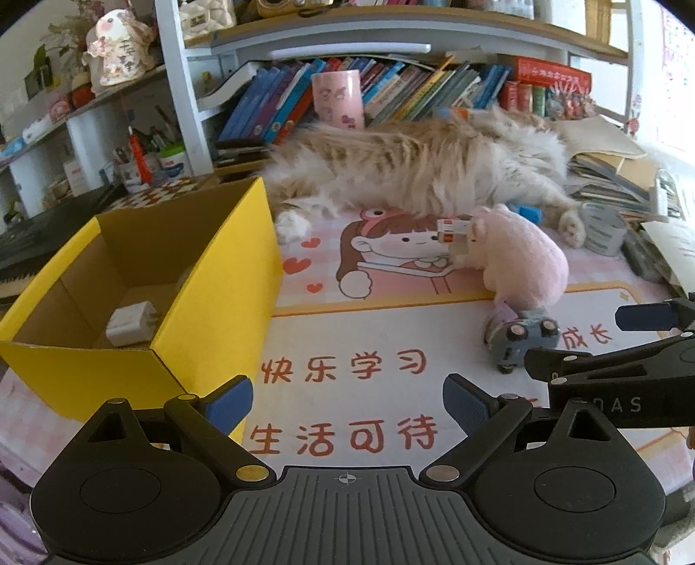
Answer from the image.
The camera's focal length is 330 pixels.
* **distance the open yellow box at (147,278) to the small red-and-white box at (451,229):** 37 cm.
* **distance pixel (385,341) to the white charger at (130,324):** 25 cm.
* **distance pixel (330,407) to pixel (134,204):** 56 cm.
